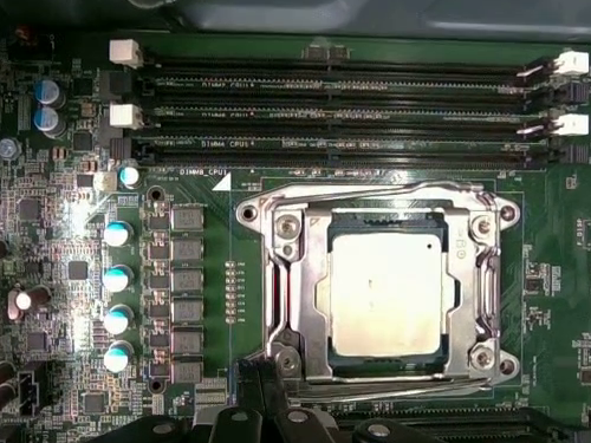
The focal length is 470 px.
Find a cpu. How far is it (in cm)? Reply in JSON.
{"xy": [387, 290], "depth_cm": 16.1}
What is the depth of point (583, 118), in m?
0.154
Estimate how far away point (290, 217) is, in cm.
16.1
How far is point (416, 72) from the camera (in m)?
0.168
